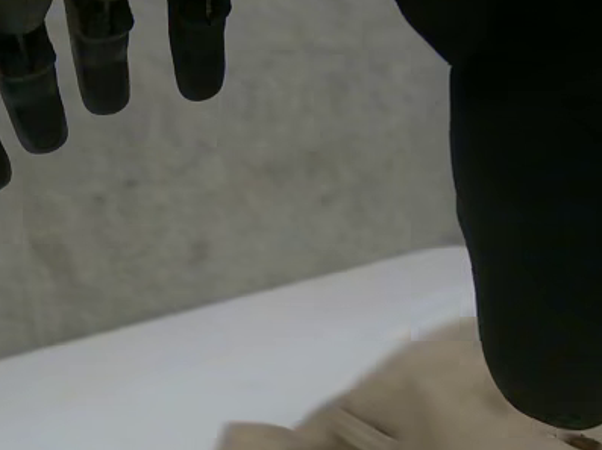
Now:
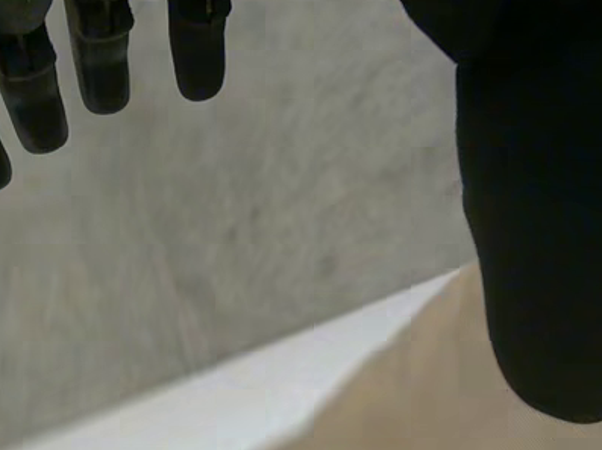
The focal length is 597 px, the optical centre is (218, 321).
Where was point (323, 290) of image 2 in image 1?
[191, 276]
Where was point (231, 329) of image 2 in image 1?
[87, 304]
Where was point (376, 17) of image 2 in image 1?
[281, 7]
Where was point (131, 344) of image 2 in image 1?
out of view
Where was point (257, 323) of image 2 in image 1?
[116, 301]
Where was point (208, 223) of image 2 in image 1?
[77, 186]
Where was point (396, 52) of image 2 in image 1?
[295, 47]
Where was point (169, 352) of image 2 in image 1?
[14, 319]
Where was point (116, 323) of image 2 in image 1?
out of view
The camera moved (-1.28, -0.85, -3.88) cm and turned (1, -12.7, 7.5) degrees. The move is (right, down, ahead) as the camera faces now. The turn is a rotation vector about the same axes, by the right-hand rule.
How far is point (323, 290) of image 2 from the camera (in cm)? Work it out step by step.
In image 1: (191, 276)
Lens distortion: small
Without the rotation = (191, 276) rotated by (-1, 12.7, -7.5) degrees = (319, 281)
Parallax in y = 281 - 290 = -9 px, too small to triangulate
Estimated depth ~ 78.5 cm
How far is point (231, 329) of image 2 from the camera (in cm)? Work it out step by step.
In image 1: (87, 304)
Lens distortion: small
Without the rotation = (87, 304) rotated by (-1, 12.7, -7.5) degrees = (221, 323)
Parallax in x = 221 - 231 = -10 px
Pixels from centre = 221 - 218 = 3 px
Depth = (focal length * move right - pixels from centre * move ahead) / parallax = (597 * (-1.28) - 3 * (-3.88)) / (-10) = (-764.16 - (-11.64)) / (-10) = -752.52 / (-10) = 75.3 cm
